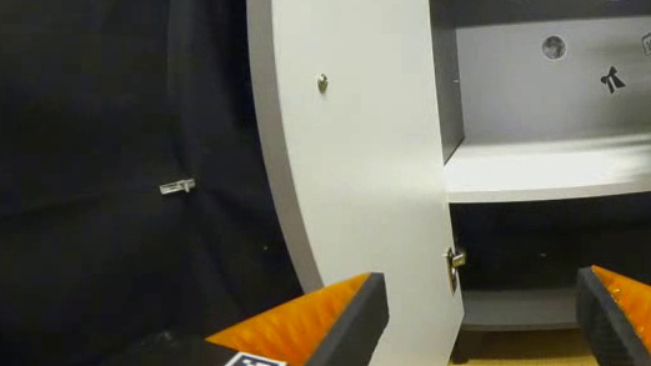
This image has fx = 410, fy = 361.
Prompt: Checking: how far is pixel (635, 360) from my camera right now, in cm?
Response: 7.2

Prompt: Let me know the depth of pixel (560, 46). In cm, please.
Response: 52.8

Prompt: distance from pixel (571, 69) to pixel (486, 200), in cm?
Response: 35.2

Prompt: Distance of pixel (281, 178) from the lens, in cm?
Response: 18.8

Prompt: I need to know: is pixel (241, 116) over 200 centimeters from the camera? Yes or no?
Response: no

